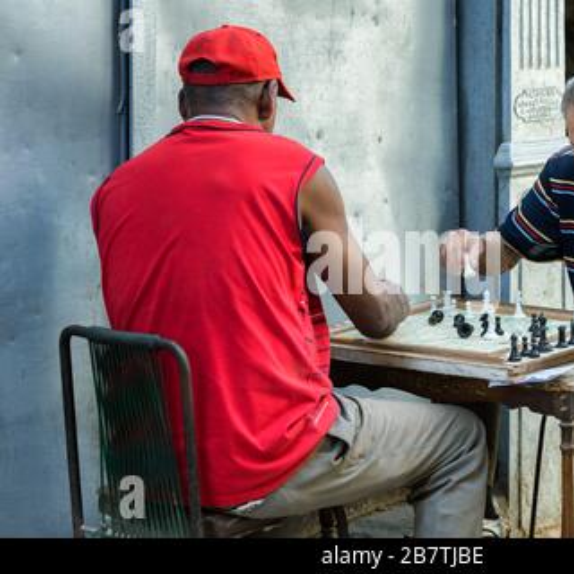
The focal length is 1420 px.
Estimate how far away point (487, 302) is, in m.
4.051
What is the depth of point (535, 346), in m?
3.584
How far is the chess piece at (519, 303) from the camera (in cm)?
408.6
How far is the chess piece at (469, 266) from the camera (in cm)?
450.0
